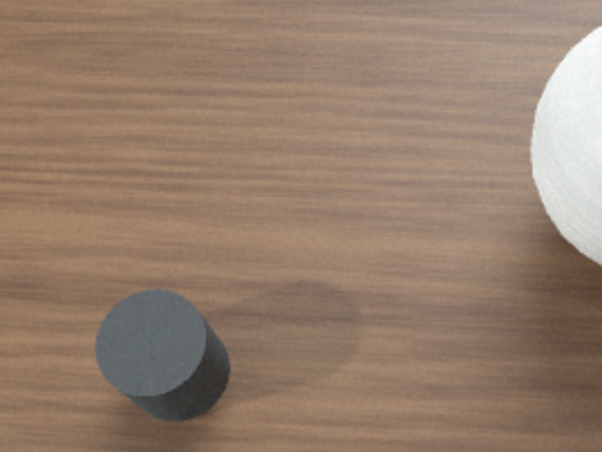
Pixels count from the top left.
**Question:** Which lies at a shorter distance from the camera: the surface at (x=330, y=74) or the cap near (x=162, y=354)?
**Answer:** The cap near (x=162, y=354) is nearer the lens.

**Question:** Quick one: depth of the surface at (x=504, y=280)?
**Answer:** Roughly 23.0 cm from the viewpoint.

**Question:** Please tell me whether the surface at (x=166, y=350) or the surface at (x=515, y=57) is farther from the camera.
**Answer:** That's the surface at (x=515, y=57).

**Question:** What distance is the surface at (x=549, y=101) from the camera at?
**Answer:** Maybe 20.3 cm.

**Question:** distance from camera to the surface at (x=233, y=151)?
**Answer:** Estimated at 25.7 cm.

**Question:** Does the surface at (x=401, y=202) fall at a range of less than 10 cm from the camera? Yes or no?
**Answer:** no

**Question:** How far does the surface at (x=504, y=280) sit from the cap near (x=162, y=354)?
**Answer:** ~8.0 cm

